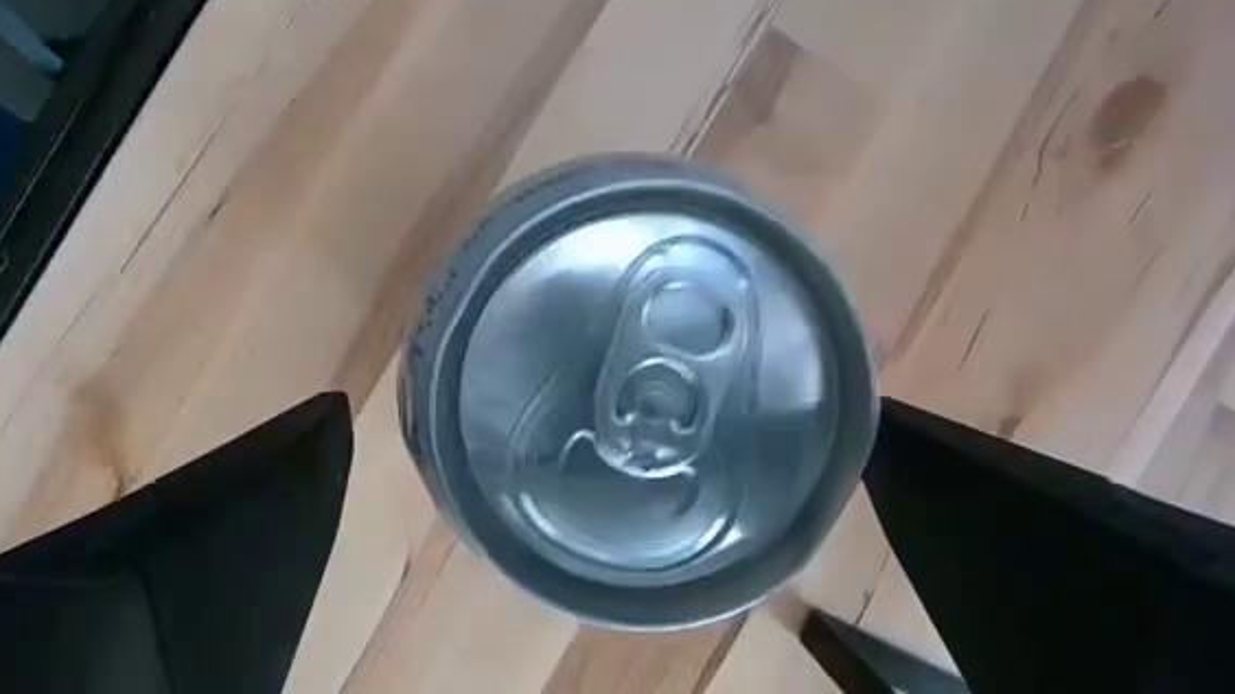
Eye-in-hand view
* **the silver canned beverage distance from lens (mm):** 88
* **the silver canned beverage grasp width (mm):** 59
